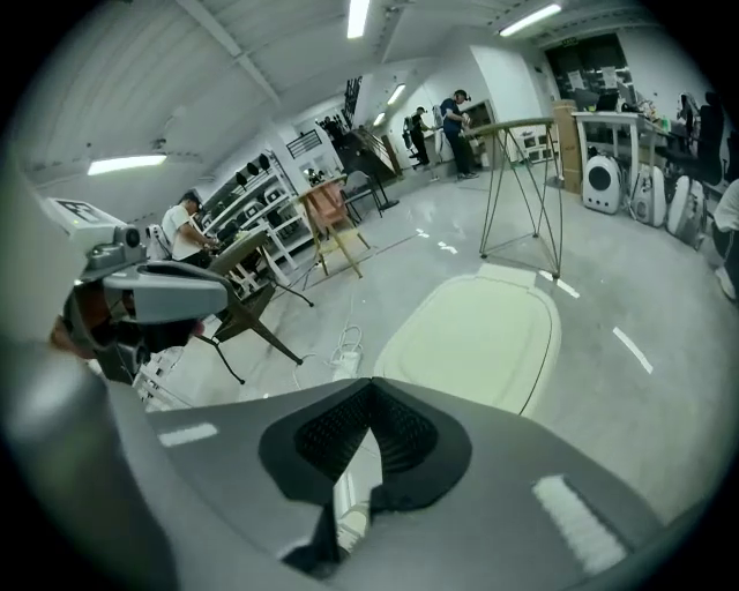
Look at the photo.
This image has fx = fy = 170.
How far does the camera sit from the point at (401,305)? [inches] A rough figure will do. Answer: 36 in from the camera.
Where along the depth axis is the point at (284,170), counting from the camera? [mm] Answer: The camera is 2722 mm from the point at (284,170).
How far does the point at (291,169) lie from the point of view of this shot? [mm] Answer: Maybe 2760 mm.
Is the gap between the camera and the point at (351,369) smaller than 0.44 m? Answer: No.
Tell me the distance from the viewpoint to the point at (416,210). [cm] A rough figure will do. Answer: About 211 cm.
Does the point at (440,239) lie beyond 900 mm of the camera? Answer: Yes.
